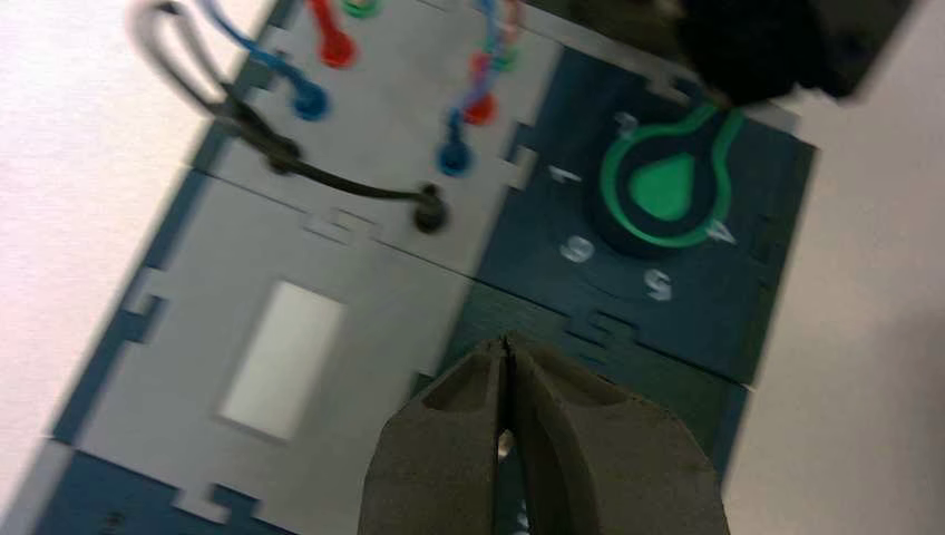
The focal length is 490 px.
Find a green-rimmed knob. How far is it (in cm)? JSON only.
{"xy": [661, 195], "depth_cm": 15.9}
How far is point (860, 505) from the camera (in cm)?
25.4
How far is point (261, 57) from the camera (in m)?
0.14
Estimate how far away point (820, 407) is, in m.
0.26
